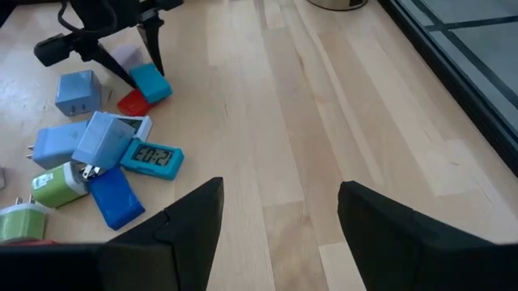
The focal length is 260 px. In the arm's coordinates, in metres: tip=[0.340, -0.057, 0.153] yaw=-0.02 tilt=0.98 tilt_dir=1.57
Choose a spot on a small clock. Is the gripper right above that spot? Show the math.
Small clock: pixel (152, 156)
Where the gripper would land: (273, 268)
Gap right in the picture ≈ -0.137 m
Gap up in the picture ≈ 0.117 m
Picture right, in the arm's axes = (cos(yaw), sin(yaw)) = (cos(-0.02), sin(-0.02)) = (1.000, -0.020)
Picture up, in the arm's axes = (-sin(yaw), cos(yaw)) = (0.020, 1.000)
Move = gap right × picture right + gap up × picture up = -0.137 × (1.000, -0.020) + 0.117 × (0.020, 1.000) = (-0.135, 0.120) m
New position = tip + move = (0.340, -0.057) + (-0.135, 0.120) = (0.205, 0.063) m
Length of the move = √((-0.135)² + 0.120²) = 0.181 m
Lined up (within 0.02 m)? 0.181 ≥ 0.02, so no
